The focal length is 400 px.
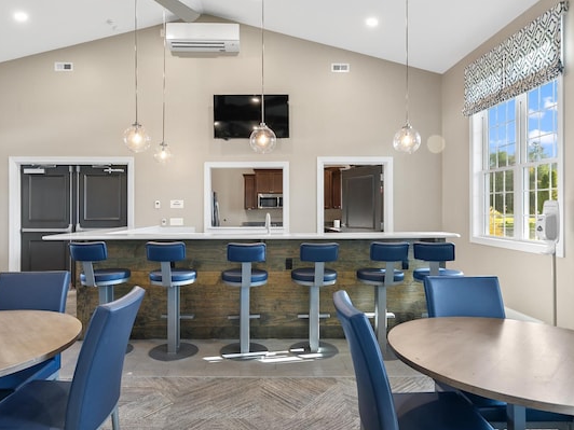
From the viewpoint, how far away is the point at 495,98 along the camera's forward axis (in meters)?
4.75

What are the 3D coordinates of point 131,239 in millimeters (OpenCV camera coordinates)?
(-1490, 237, 3757)

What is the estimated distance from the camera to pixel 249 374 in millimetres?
3149

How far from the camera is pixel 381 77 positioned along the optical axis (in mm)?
6272

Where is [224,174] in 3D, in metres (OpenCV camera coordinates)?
(-1.33, -0.87, 8.45)

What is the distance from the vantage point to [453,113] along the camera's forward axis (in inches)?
235

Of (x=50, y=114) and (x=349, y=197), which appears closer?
(x=50, y=114)

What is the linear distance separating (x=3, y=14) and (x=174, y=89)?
2.30m

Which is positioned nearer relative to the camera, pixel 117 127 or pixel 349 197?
pixel 117 127

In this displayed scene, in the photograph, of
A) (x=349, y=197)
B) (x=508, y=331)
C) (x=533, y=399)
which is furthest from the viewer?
(x=349, y=197)

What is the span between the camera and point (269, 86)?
6199 mm

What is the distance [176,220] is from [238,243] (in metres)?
2.59

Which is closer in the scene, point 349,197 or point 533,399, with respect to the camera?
point 533,399

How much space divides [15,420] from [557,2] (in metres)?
5.14

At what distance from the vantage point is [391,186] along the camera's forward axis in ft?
20.8

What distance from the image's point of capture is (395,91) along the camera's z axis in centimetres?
629

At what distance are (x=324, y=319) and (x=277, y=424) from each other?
1.62m

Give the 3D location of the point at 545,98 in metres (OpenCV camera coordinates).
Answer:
(2.62, -1.19, 4.21)

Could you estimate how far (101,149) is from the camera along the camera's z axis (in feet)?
19.9

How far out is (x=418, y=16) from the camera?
4.87m

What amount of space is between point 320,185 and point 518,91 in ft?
9.28

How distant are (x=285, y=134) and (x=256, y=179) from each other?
2.37 metres

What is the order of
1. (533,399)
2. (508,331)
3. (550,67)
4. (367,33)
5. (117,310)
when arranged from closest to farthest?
(533,399) < (117,310) < (508,331) < (550,67) < (367,33)
